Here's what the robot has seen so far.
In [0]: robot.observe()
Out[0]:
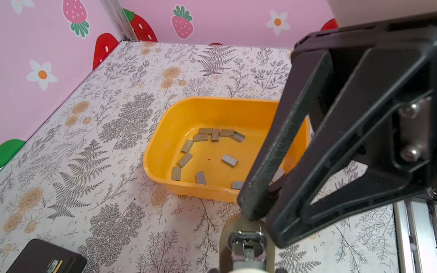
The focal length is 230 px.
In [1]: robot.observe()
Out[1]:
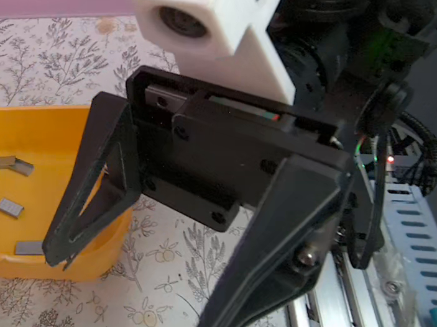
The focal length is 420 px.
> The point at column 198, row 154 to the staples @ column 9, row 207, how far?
~0.278 m
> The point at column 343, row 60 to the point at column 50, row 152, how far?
~0.304 m
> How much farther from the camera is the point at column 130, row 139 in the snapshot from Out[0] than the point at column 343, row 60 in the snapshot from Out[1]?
0.217 m
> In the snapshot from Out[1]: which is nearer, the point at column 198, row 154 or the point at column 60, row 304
the point at column 198, row 154
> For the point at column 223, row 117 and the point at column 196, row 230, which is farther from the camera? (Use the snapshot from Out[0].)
the point at column 223, row 117
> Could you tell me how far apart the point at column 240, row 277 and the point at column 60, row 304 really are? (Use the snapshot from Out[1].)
~0.260 m
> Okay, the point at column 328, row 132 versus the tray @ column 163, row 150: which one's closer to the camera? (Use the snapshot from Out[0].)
the point at column 328, row 132
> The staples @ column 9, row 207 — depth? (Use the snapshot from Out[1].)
~0.396 m
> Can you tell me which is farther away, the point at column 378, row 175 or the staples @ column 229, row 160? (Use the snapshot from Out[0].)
the staples @ column 229, row 160
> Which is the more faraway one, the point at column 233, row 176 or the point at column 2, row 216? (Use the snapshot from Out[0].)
the point at column 2, row 216
